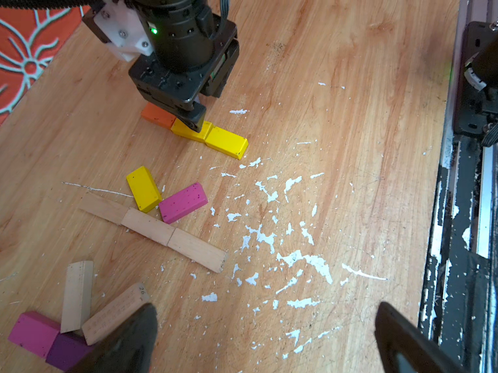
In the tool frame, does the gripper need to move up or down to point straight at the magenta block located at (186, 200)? down
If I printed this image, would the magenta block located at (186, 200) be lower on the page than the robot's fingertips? no
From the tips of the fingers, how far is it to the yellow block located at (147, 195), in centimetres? 27.3 cm
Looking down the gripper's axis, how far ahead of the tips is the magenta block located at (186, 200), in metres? 0.196 m
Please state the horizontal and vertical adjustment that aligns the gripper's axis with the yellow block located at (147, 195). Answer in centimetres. 16.5 cm to the left, then 5.8 cm down
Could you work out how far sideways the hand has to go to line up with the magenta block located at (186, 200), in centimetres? 10.7 cm to the left
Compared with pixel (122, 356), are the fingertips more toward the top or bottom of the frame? top
